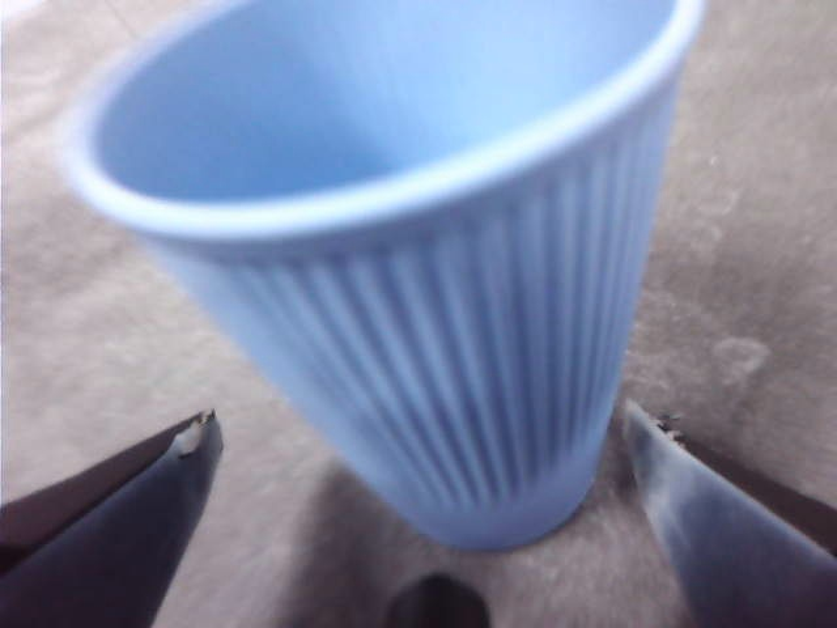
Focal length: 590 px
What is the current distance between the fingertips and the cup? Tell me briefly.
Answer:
About 4 inches.
